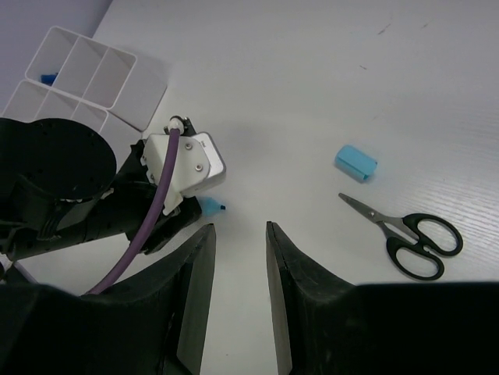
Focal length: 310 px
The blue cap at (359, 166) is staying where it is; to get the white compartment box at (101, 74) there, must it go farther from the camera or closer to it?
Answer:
closer
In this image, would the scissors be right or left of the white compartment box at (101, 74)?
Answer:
right
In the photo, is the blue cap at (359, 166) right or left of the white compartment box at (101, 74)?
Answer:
right
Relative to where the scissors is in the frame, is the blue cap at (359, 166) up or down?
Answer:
up
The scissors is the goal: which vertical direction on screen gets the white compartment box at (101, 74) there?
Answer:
down
